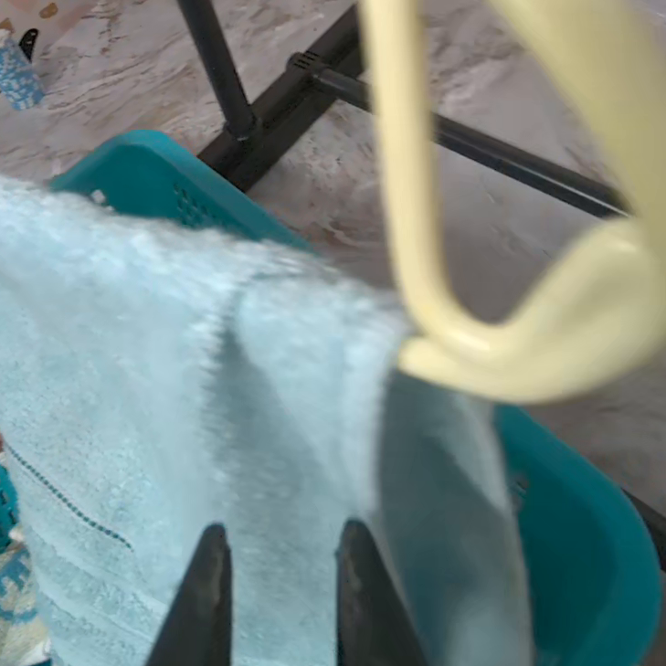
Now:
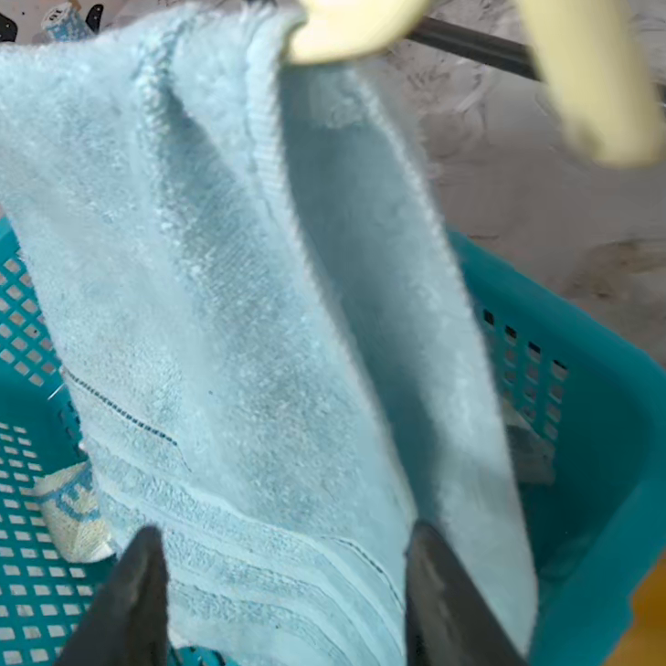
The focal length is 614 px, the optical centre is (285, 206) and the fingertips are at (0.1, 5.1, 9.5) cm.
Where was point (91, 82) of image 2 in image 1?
[125, 283]
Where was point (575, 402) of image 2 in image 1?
[536, 516]
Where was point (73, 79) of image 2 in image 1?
[99, 267]
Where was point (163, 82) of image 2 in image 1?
[226, 329]
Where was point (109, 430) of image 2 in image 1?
[56, 526]
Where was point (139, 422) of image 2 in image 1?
[91, 521]
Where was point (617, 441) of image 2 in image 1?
[581, 564]
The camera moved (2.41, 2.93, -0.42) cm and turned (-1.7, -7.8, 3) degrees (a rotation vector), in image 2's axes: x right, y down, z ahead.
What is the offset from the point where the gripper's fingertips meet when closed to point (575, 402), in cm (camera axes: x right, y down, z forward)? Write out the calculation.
Match in image 1: (536, 516)
Lens distortion: small, but non-square pixels can throw off triangulation
Estimated depth: about 22.6 cm
Right of the camera: about 10.7 cm
Down from the camera: about 6.7 cm
From the fingertips = (right, down, depth) - fingertips = (10.7, 6.7, 22.6) - (0.1, 5.1, 9.5) = (10.6, 1.6, 13.1) cm
Is that point where the fingertips would close? no
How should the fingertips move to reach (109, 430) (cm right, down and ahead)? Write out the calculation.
Match in image 1: (56, 526)
Lens distortion: small
With the camera's turn undone = (56, 526) rotated by (1.7, 7.8, -3) degrees = (165, 500)
Shift in y = 500 - 430 = 70 px
Pixels from centre = 500 - 206 = 294 px
Depth = (focal length * move down - pixels from centre * move ahead) / shift = (614 * 2.93 - 294 * (-0.42)) / 70 = (1799.02 - (-123.48)) / 70 = 1922.5 / 70 = 27.5 cm
Right of the camera: about -7.9 cm
Down from the camera: about 9.3 cm
From the fingertips = (right, down, depth) - fingertips = (-7.9, 9.3, 27.5) - (0.1, 5.1, 9.5) = (-8.0, 4.2, 18.0) cm
Is that point where the fingertips would close? no
